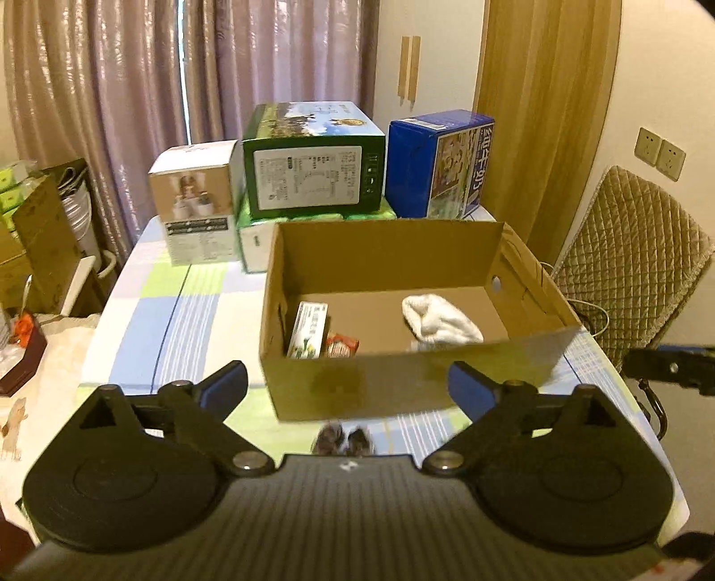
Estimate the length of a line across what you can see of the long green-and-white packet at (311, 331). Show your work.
Physical span ≈ 4.0 cm
Endpoints: (293, 327), (324, 334)
Apparent span = √((324 − 293)² + (334 − 327)²) = 32 px
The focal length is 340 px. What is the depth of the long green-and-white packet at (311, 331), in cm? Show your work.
Distance from the camera = focal length × physical span ÷ apparent span = 340 × 4.0 ÷ 32 = 42.5 cm
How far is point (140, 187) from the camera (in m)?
1.293
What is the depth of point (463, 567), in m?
0.035
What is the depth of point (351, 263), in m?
0.493
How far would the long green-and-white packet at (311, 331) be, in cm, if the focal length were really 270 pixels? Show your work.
Distance from the camera = focal length × physical span ÷ apparent span = 270 × 4.0 ÷ 32 = 33.8 cm
